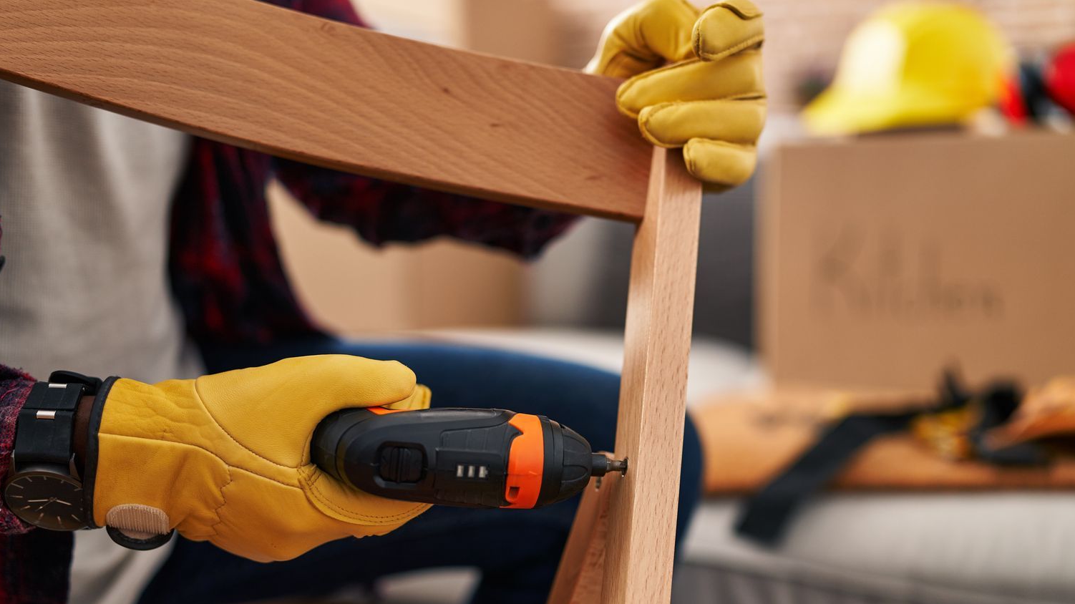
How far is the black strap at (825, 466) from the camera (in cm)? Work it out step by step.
Endpoints: (758, 544), (914, 407)
Actual size ≈ 19.3 cm
Apparent size = √((914 − 758)² + (544 − 407)²) = 208 px
Focal length ≈ 930 px
Depth = focal length × actual size ÷ apparent size = 930 × 19.3 ÷ 208 = 86.3 cm
